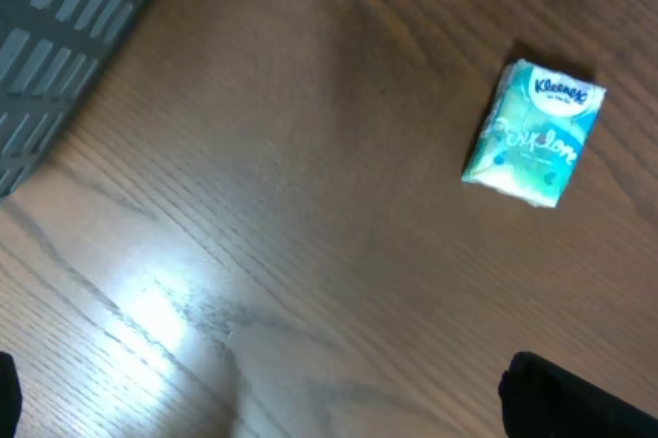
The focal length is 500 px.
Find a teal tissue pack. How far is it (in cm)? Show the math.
Pixel: (548, 103)
Edge pixels: (510, 194), (558, 73)
Span in the image = sqrt((558 - 510)^2 + (194 - 73)^2) = 130 px
Physical span: about 7.3 cm
Depth = focal length * physical span / span in the image = 500 * 7.3 / 130 = 28.1 cm
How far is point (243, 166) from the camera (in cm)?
32.6
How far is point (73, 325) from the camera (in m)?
0.345
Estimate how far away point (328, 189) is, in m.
0.324
